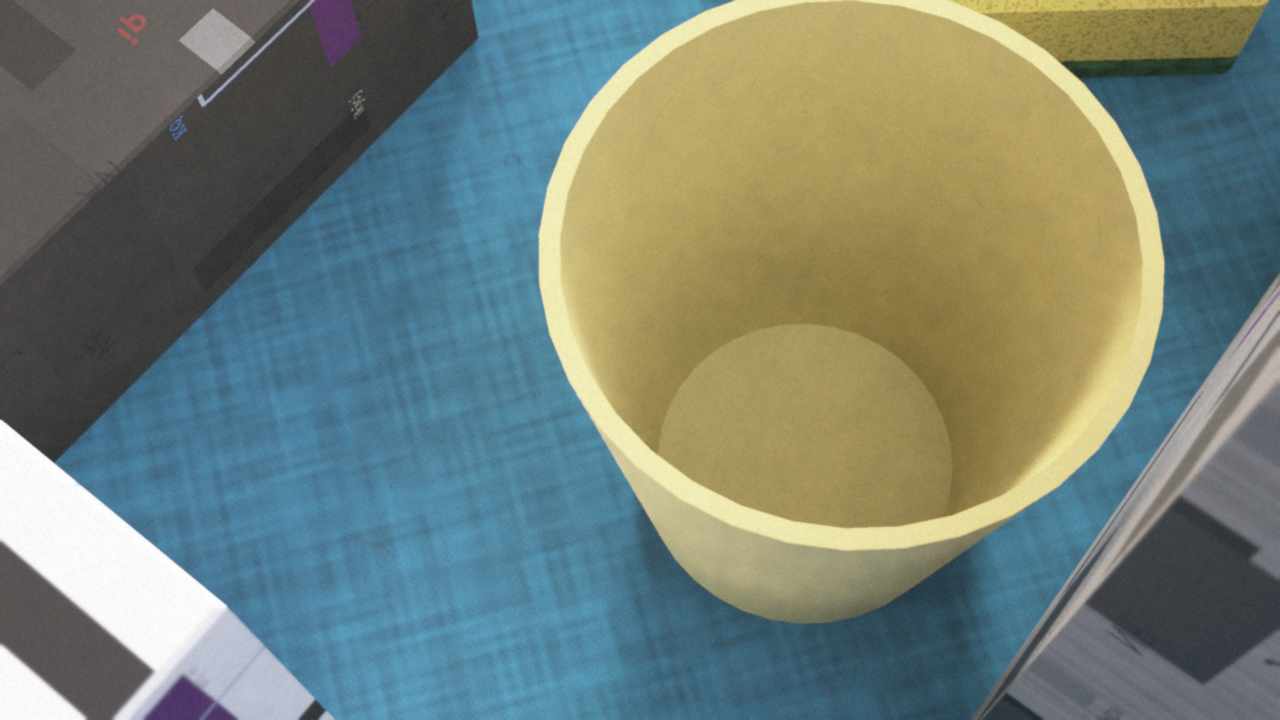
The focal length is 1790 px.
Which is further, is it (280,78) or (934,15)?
(280,78)

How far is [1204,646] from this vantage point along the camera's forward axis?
189 mm

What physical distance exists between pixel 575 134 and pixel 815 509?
10.8 centimetres

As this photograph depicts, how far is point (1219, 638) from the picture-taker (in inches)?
7.28

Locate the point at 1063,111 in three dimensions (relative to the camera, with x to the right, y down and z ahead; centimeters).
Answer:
(6.4, -3.7, 26.9)

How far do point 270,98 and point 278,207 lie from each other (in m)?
0.034

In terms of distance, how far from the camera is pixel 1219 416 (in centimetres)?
19.0

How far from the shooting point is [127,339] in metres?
0.344

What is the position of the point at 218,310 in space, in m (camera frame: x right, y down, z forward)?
(-0.086, -0.010, 0.364)

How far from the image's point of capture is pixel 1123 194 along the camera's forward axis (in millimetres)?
261

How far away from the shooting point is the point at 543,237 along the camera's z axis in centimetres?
25.9

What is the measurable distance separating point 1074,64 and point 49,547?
258mm

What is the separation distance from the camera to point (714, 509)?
24.3cm

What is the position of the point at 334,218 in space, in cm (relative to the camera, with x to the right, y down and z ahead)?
(-6.3, -2.9, 37.1)

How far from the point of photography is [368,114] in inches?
14.43

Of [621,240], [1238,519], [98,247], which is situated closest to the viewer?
[1238,519]

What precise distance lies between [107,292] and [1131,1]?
20.5cm

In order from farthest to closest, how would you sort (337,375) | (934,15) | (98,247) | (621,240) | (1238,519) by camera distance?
(337,375)
(98,247)
(621,240)
(934,15)
(1238,519)

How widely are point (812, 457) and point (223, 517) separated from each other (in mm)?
115

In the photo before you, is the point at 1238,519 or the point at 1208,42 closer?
the point at 1238,519

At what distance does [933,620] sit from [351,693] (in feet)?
0.361

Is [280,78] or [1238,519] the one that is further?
[280,78]

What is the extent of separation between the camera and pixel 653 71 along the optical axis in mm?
270
